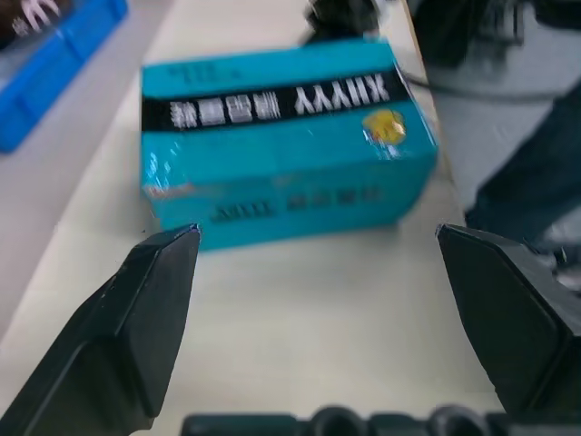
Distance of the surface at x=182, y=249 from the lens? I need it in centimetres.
8.6 centimetres or so.
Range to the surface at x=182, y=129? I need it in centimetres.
It's roughly 26.4 centimetres from the lens.
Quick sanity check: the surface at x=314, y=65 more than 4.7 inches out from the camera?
Yes.
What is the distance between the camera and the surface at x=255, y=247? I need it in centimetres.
Depth: 30.3 centimetres.
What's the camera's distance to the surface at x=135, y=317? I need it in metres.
Its depth is about 0.063 metres.
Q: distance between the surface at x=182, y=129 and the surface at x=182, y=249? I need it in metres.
0.200 metres
